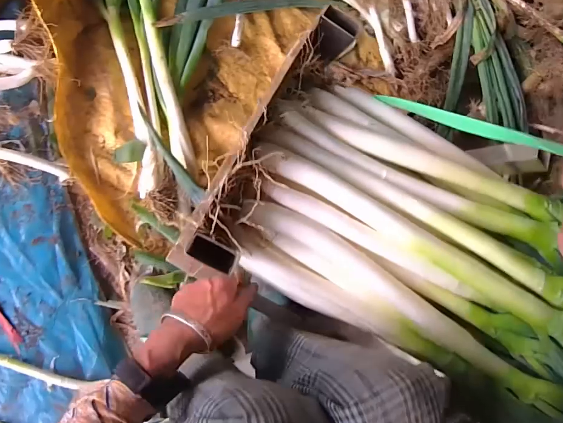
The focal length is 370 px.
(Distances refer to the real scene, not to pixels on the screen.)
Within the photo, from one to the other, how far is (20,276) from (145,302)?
9.19 inches

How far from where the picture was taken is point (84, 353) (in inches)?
21.91

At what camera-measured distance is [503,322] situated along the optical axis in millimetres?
335

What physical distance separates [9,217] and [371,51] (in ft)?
2.517

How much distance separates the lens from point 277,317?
45.7 cm

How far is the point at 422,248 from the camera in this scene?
1.084ft

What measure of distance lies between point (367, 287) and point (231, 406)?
0.176 metres

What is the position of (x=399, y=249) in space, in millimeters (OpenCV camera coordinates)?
(110, 35, 333)

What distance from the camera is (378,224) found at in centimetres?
33.1

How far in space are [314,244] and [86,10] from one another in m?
0.611

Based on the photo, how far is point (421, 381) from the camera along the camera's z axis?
230 millimetres

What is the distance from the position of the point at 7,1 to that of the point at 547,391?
1.058 m

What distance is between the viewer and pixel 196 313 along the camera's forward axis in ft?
1.155

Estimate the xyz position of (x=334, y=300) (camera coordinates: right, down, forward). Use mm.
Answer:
(54, 88, 364)

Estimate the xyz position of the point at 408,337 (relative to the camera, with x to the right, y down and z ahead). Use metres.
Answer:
(0.136, 0.133, 0.364)

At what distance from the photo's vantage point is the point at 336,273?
350 millimetres

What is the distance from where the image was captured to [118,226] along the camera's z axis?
1.906 ft
